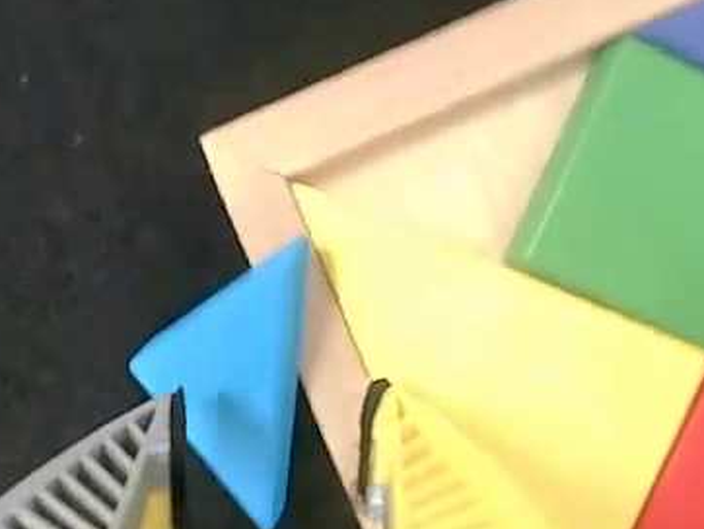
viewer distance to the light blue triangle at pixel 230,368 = 12.9 centimetres
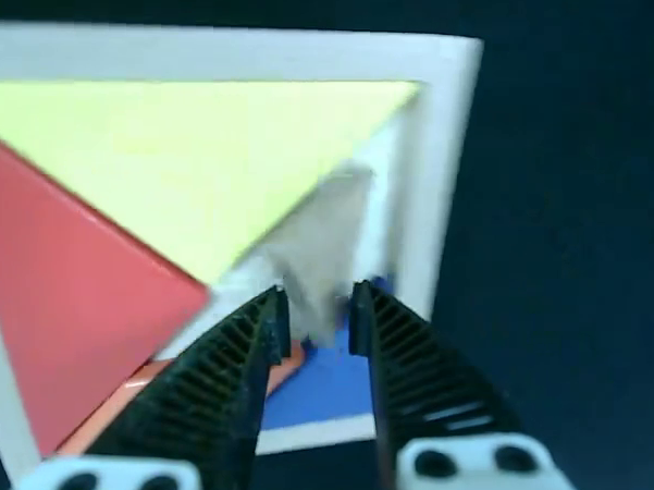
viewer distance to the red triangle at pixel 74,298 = 12.8 centimetres
